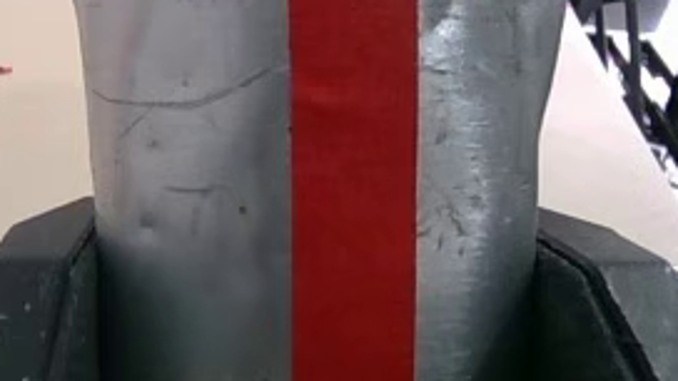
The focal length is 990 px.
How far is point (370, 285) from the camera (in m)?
0.073
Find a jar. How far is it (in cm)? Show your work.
Position in the image: (180, 190)
Edges: (95, 216), (537, 216)
Apparent size = 537 − 95 = 442 px
Physical size ≈ 3.7 cm
Depth = focal length × physical size / apparent size = 990 × 3.7 / 442 = 8.3 cm
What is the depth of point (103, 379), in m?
0.085
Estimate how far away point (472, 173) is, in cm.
7.5
